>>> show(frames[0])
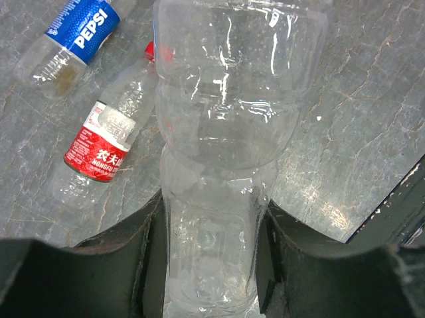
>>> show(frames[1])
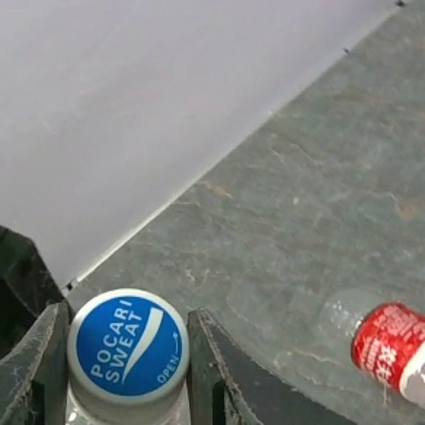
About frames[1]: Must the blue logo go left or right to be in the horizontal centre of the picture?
Right
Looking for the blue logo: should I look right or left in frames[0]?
Left
